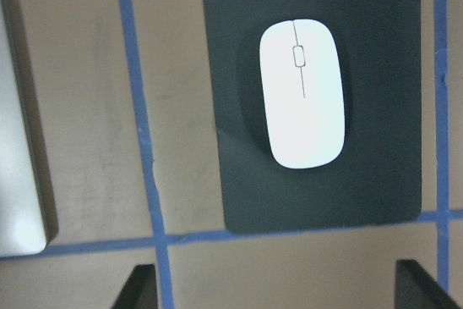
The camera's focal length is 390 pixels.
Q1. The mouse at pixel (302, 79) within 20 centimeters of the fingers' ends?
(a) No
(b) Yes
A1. (b) Yes

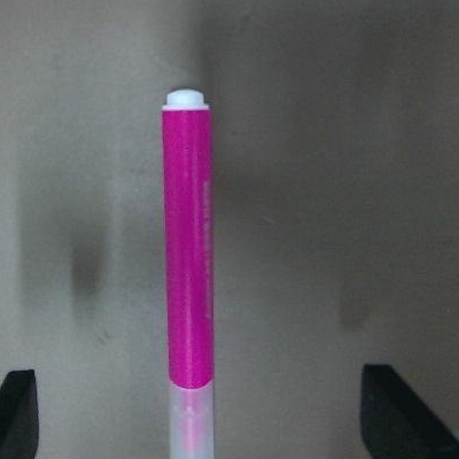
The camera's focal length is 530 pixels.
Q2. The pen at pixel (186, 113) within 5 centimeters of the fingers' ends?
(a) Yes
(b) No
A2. (b) No

